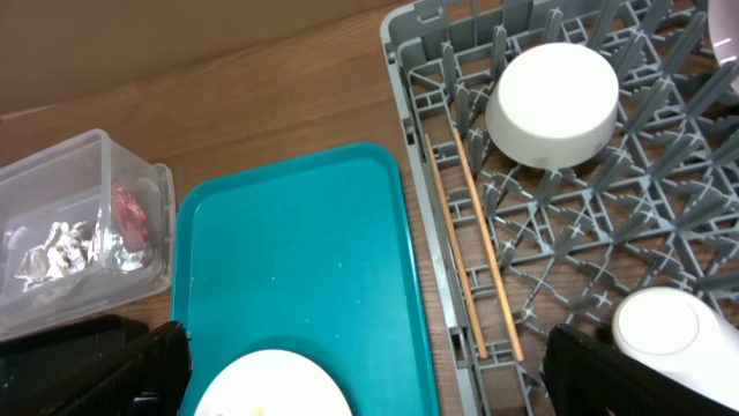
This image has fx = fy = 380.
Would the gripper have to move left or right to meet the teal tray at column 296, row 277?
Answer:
left
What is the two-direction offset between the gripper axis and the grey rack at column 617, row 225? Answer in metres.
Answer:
right by 0.238, then down by 0.093
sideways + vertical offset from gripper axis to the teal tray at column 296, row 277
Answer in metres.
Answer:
left by 0.084, then down by 0.187
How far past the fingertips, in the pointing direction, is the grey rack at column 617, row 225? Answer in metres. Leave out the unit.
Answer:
0.246
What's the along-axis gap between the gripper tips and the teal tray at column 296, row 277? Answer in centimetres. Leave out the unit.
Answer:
29.2
